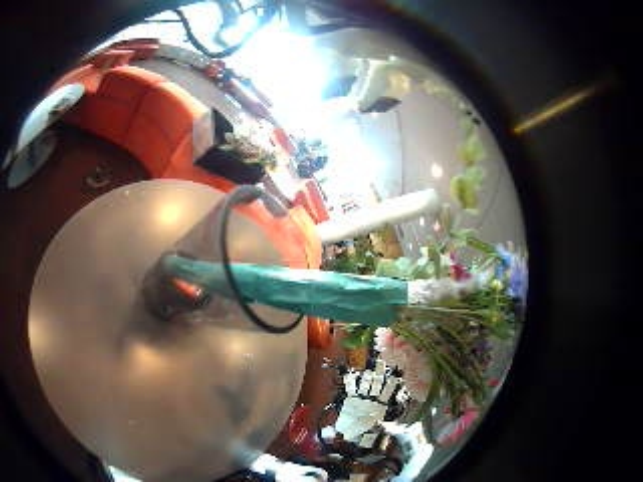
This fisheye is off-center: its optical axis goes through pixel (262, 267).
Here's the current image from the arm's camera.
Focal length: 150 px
[request] Am I right that point (x=256, y=318) is closer to the camera than point (x=380, y=195), or not? Reply YES or NO.
[reply] YES.
[request] Tell me the distance from the camera to point (x=302, y=211). Round it. Write numbers in words.
[reply] Ninety-six inches.
[request] I want to know how far point (x=244, y=167) is from the camera. Round it. Write numbers in words.
[reply] Twenty-four inches.
